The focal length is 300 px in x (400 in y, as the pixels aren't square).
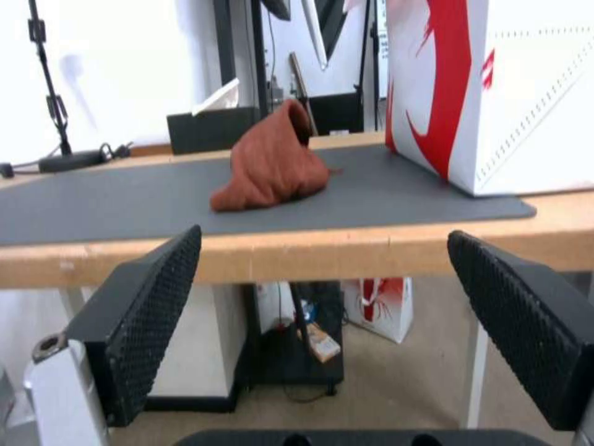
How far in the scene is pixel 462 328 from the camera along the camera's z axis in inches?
54.34

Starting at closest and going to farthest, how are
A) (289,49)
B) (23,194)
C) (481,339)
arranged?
(23,194)
(481,339)
(289,49)

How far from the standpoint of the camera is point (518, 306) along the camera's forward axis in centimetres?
8.5

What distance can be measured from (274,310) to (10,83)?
105.5 cm

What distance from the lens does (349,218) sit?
0.834 feet

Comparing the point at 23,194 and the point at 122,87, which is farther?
the point at 122,87

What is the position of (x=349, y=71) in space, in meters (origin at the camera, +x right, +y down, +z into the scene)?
(0.470, -1.040, 2.745)

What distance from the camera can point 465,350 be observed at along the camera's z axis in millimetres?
1272

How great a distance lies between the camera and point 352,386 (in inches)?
46.88

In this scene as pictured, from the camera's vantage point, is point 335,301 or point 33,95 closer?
point 33,95

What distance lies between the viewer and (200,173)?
1.699ft

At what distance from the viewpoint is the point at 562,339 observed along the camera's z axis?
0.070 m

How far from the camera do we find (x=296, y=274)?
228 mm

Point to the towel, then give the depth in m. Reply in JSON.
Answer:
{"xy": [272, 160], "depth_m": 0.303}

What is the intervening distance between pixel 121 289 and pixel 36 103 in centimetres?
118.5

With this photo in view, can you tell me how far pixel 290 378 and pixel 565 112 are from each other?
106.5cm

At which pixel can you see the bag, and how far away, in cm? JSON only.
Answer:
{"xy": [495, 87], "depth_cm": 24.1}

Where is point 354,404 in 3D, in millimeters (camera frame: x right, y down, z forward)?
(212, 508, 1127)

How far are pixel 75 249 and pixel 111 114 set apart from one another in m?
0.814
